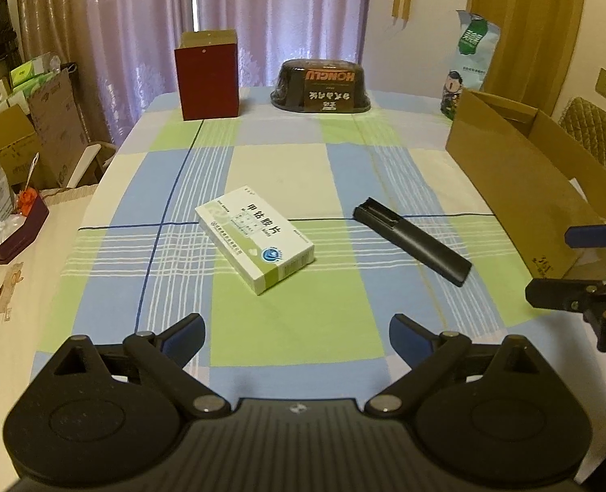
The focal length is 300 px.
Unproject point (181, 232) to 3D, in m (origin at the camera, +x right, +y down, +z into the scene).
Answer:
(-0.137, -0.015, 0.323)

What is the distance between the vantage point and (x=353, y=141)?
18.96 inches

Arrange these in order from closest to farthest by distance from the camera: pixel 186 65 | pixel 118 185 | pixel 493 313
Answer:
pixel 493 313, pixel 118 185, pixel 186 65

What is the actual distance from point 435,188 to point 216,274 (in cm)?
32.8

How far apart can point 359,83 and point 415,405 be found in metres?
0.600

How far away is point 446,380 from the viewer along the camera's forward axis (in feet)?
0.244

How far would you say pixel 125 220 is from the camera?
0.329m

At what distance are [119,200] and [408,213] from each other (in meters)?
0.384

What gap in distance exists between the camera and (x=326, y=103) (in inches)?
21.22

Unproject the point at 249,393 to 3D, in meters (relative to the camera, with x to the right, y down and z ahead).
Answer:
(-0.041, 0.115, 0.213)

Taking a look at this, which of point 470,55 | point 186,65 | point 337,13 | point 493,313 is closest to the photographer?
point 493,313

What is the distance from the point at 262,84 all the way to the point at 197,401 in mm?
1603

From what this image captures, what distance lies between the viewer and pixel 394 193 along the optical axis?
1.294 ft

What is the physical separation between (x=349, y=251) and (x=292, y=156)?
7.61 inches

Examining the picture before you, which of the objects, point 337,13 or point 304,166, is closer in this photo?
point 304,166

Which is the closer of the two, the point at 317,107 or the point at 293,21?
the point at 317,107

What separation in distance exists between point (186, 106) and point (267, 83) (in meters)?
1.089

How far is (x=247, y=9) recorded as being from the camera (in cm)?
108.2

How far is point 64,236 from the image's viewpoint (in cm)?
64.5

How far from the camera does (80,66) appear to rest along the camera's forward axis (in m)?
1.047

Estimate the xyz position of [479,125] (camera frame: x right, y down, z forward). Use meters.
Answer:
(0.276, -0.186, 0.385)

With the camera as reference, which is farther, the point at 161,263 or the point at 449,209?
the point at 449,209

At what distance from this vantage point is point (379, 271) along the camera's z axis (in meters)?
0.305
